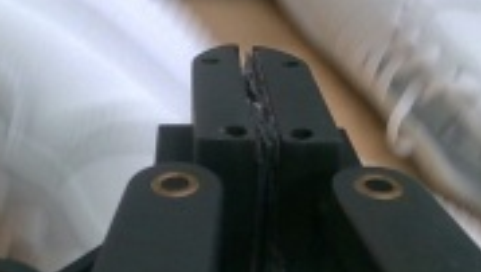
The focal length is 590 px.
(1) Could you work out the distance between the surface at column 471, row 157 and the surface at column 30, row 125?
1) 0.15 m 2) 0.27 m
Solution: 2) 0.27 m
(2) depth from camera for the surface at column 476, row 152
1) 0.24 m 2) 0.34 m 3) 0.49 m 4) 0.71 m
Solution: 2) 0.34 m
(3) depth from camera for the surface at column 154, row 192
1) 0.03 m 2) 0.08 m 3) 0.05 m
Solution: 2) 0.08 m
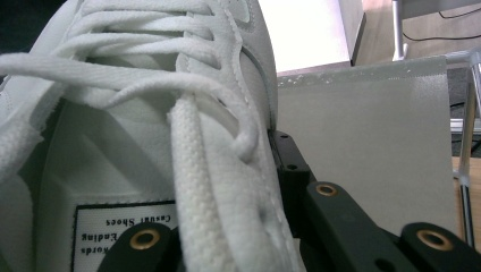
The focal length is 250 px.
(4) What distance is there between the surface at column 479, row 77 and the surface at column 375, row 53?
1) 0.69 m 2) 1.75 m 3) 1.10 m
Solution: 2) 1.75 m
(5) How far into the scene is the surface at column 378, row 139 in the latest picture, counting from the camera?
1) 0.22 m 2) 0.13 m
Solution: 1) 0.22 m
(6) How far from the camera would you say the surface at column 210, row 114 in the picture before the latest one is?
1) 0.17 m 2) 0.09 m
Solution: 2) 0.09 m
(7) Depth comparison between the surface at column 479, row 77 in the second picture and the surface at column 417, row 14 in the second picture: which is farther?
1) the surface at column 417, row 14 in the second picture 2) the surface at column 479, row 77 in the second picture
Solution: 1) the surface at column 417, row 14 in the second picture
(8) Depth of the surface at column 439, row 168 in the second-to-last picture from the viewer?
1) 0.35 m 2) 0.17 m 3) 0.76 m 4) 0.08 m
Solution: 1) 0.35 m
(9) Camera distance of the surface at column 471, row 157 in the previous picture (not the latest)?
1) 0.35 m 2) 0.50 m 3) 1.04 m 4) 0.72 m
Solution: 1) 0.35 m
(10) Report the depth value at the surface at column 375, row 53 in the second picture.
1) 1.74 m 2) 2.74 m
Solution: 1) 1.74 m
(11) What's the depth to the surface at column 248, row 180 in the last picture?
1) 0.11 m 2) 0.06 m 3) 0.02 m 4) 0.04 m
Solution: 2) 0.06 m
